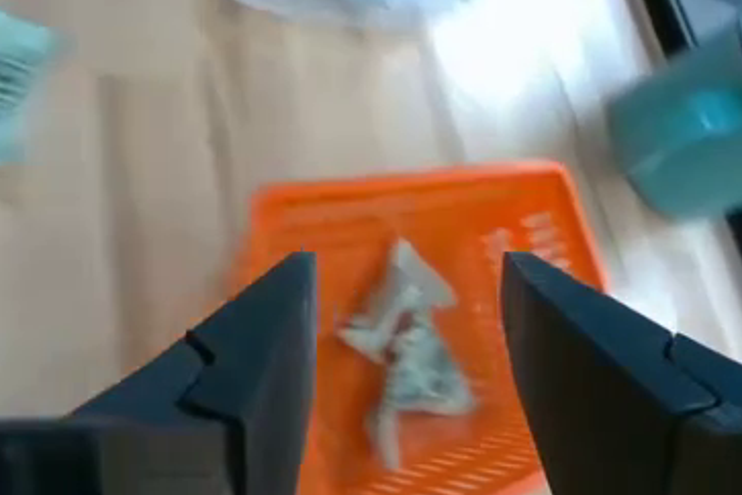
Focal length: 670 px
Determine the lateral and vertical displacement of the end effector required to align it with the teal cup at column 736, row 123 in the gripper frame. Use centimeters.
Right 18.1 cm; down 3.9 cm.

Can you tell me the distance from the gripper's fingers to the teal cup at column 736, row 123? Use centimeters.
roughly 29.8 cm

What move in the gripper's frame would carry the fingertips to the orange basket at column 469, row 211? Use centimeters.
Right 3.6 cm; down 6.3 cm; forward 17.6 cm.

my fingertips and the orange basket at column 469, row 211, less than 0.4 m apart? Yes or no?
Yes.

